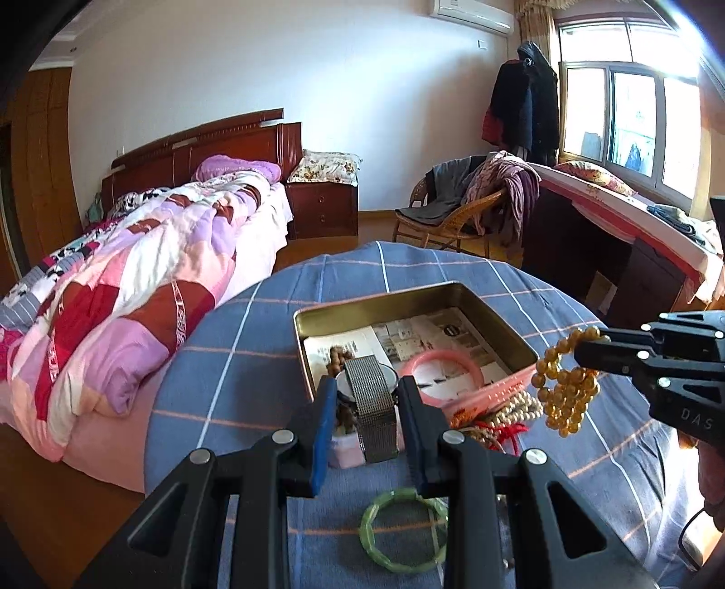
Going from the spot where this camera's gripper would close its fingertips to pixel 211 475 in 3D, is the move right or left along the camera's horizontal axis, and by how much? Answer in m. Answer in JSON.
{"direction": "left", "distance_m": 0.042}

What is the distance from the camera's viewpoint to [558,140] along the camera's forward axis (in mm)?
1413

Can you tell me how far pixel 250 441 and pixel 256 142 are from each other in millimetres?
2174

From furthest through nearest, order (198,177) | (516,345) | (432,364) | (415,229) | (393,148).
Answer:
1. (393,148)
2. (198,177)
3. (415,229)
4. (432,364)
5. (516,345)

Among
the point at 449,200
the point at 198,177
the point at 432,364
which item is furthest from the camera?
the point at 198,177

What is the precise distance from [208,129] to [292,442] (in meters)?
2.487

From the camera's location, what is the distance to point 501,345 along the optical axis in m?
0.261

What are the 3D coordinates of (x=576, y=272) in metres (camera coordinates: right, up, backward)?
(1.257, 0.238, -1.299)

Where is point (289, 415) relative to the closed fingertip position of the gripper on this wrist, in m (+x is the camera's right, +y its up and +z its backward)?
(-0.065, -0.054, -0.092)

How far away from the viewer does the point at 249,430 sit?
204mm

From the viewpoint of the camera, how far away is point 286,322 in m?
0.318

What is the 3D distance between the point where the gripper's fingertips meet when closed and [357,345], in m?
0.163

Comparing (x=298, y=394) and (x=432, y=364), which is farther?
(x=432, y=364)

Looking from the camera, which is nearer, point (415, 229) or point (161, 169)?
point (415, 229)

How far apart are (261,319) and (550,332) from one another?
0.360m

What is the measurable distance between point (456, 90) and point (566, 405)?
261.2cm

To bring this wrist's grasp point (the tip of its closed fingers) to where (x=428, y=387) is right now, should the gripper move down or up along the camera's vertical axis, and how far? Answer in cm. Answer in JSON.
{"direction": "down", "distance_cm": 3.4}

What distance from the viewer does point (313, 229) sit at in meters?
2.038

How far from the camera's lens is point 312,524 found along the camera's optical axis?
0.480 feet

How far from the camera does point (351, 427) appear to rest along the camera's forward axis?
20.2 centimetres

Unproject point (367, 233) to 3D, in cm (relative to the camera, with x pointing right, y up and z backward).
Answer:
(1.5, 62.7, -215.6)

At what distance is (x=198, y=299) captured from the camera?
1.716ft

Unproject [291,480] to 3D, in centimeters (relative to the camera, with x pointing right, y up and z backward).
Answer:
(-2.0, -4.5, -6.4)

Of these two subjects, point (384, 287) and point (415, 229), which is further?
point (415, 229)

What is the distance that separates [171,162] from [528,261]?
2.756m

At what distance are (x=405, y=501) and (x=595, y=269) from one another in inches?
71.62

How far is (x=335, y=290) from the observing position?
37.1cm
